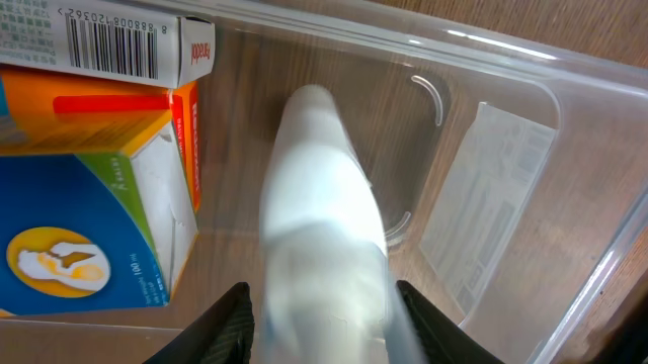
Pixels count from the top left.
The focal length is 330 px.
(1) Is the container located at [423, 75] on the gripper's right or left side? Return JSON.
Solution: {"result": "right"}
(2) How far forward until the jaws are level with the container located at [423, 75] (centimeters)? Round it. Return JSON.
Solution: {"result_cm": 10}
